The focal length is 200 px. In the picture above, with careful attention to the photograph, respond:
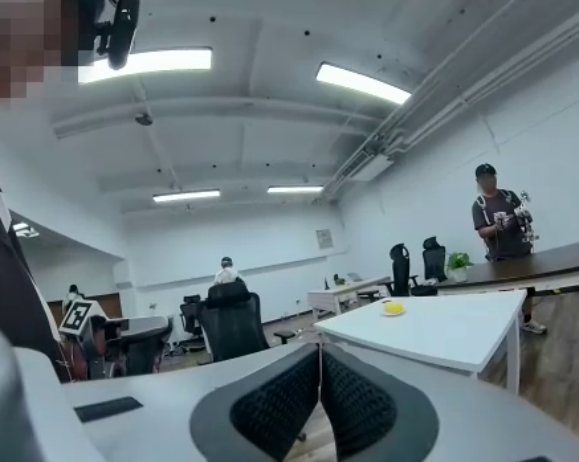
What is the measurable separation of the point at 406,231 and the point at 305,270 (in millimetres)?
2809

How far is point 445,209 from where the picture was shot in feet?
9.058

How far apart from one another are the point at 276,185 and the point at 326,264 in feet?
8.892

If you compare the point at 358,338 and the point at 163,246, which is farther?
the point at 163,246

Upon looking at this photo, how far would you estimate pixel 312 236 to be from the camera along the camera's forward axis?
5.688m

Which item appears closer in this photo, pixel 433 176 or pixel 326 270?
pixel 433 176

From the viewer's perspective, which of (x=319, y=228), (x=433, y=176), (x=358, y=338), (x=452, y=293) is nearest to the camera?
(x=358, y=338)

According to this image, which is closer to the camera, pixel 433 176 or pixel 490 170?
pixel 490 170

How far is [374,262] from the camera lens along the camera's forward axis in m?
4.658

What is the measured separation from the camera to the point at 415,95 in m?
2.451

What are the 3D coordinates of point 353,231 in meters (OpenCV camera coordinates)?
(1.787, -0.015, 5.478)

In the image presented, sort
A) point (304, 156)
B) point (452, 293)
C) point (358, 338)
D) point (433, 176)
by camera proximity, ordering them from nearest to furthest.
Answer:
point (358, 338) < point (452, 293) < point (433, 176) < point (304, 156)

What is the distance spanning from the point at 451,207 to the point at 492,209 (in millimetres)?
1718

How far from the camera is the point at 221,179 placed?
13.340 feet

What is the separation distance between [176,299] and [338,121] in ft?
16.690

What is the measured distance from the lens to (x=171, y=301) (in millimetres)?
4348

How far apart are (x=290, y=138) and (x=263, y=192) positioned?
1.855m

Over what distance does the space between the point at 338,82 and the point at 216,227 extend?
4.266 metres

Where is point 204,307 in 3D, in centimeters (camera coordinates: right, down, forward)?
(-67.7, 58.8, 148.0)

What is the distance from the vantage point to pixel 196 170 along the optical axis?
156.01 inches

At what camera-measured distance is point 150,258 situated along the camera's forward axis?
4475 mm

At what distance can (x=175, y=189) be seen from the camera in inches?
151.27

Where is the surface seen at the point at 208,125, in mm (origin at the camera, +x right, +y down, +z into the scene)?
(-1313, -1689, 3009)
